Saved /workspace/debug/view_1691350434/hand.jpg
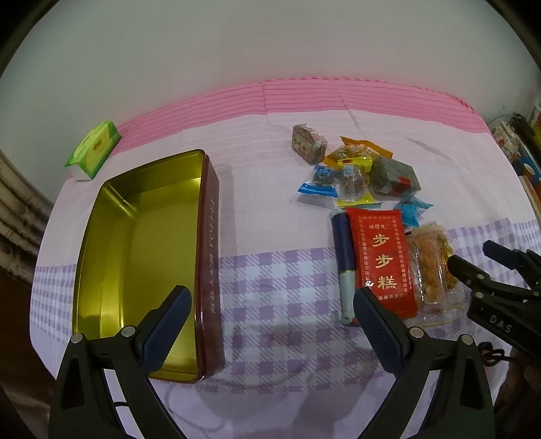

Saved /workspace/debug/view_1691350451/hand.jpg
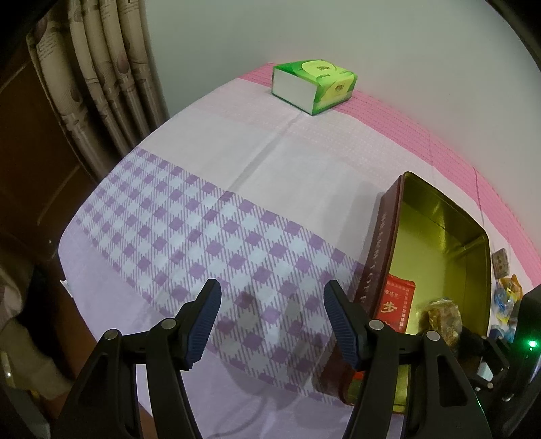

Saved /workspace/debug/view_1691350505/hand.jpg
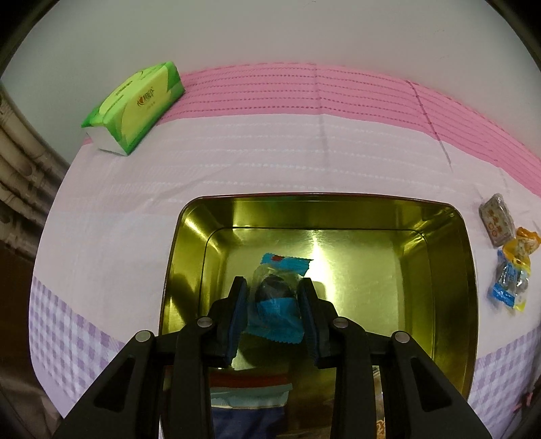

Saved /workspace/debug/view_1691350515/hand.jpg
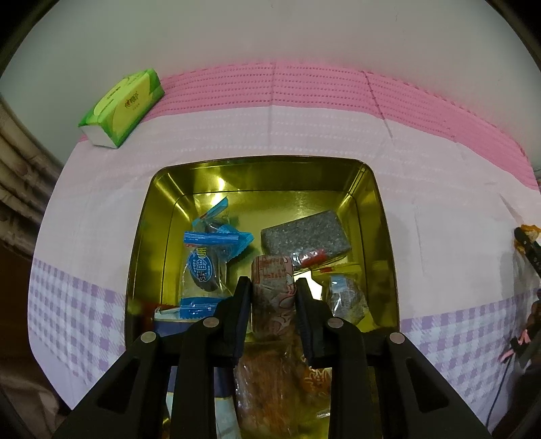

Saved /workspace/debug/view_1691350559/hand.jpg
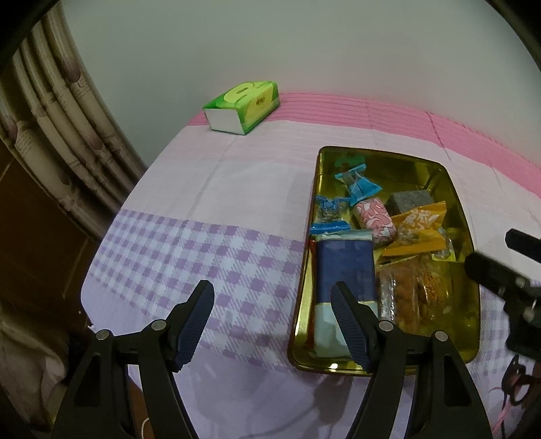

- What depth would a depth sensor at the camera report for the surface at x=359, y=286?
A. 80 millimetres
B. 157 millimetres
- B.
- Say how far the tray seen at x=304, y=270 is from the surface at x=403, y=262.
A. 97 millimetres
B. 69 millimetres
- A.
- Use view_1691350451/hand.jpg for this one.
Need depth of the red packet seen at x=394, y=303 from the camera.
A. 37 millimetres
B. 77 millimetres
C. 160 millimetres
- C.
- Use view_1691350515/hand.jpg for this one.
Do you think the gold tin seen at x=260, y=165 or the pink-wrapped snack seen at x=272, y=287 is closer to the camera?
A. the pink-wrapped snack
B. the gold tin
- A.
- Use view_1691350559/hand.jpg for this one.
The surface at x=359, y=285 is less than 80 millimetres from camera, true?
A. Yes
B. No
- B.
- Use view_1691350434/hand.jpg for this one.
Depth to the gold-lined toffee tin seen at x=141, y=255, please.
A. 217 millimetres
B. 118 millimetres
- A.
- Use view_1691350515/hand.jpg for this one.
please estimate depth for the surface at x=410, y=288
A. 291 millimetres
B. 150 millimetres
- B.
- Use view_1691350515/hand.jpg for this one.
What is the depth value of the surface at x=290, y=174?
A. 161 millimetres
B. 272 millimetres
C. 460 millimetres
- A.
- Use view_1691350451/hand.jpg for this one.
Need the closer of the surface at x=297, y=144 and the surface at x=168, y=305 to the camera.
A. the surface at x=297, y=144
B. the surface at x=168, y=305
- B.
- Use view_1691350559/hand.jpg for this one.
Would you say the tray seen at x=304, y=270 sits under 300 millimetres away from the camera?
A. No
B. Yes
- B.
